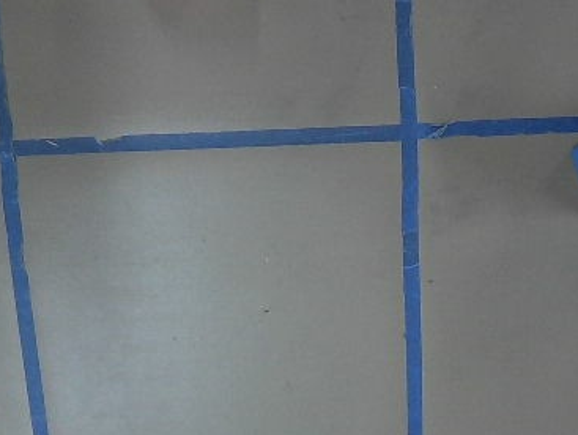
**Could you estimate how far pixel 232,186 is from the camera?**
45.9 cm

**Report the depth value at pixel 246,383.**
47.9 cm

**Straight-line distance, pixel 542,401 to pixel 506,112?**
19.1 cm

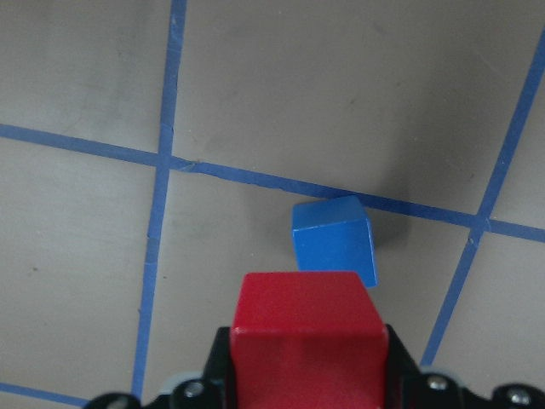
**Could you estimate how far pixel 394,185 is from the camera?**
28.6 cm

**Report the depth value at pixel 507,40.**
25.5 cm

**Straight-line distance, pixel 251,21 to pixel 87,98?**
12.7 cm

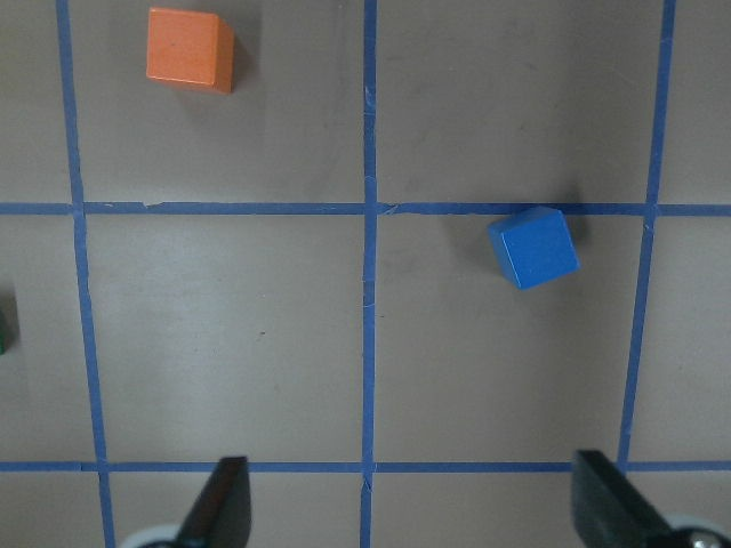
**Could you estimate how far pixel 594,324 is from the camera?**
46.9 cm

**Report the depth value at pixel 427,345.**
47.1 cm

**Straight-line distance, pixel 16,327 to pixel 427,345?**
36.4 cm

